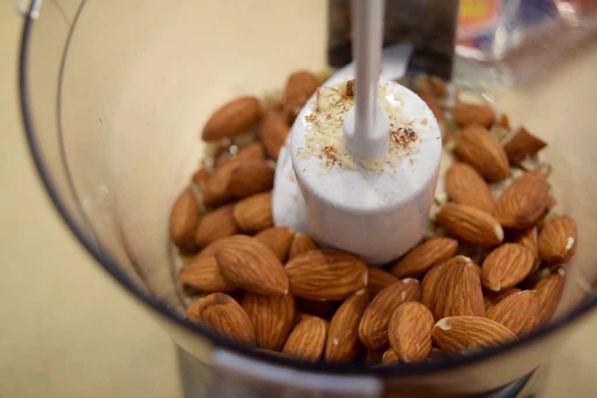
How wide is the brown almond near (326,274), so I know how far to open the claw?
=> 1.4 cm
Measure longest side of the almond pile.
A: 21.4 cm
B: 39.3 cm
C: 11.7 cm
D: 72.2 cm
=> C
Along whichever side is longest, how long is the brown almond near (326,274)?
A: 2.2 cm
B: 3.6 cm
=> A
